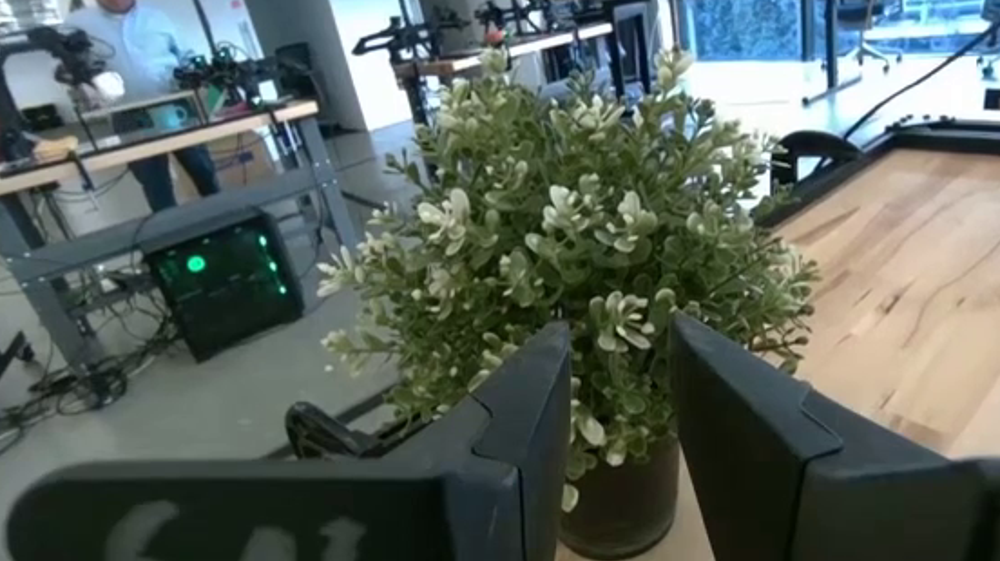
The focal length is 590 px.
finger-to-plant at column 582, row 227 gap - 7.4 cm
